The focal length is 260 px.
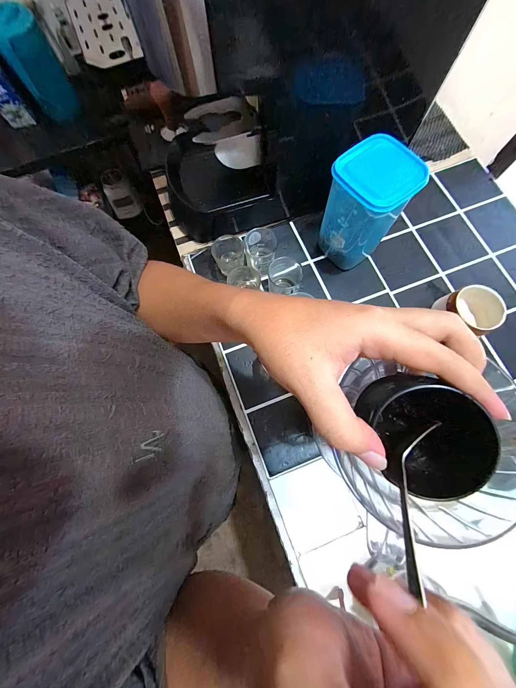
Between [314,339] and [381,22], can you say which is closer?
[314,339]

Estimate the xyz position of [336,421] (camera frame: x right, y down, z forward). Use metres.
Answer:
(0.041, 0.041, 0.139)

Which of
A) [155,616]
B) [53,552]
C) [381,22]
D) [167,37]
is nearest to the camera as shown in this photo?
[53,552]

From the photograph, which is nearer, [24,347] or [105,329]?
[24,347]

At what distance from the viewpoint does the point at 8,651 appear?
11.8 cm

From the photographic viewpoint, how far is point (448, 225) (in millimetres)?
488

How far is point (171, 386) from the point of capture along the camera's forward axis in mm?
262

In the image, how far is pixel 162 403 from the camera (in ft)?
0.783

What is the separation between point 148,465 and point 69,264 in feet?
0.573

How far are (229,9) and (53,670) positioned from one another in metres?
0.572

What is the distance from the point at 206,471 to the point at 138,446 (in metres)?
0.113

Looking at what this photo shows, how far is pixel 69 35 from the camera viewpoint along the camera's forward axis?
2.959ft

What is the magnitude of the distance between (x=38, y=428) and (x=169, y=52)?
0.501 m

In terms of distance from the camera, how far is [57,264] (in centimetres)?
20.4

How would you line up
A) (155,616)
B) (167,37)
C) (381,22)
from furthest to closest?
(167,37) → (381,22) → (155,616)

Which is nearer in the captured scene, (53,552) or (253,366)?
(53,552)

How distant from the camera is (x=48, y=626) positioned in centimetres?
13.1

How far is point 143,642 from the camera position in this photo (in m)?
0.185

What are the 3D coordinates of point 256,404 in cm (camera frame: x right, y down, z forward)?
(-0.2, 9.3, 40.2)

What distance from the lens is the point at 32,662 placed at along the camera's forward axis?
123 mm

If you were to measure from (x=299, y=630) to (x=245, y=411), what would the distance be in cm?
30.4

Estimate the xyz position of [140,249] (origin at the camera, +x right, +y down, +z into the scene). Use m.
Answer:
(-0.130, -0.105, 0.292)

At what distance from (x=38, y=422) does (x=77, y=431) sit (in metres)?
0.022
